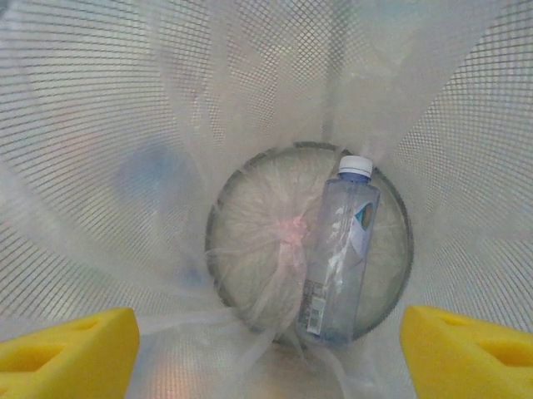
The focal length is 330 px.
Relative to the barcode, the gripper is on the left.
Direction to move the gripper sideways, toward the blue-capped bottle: right.
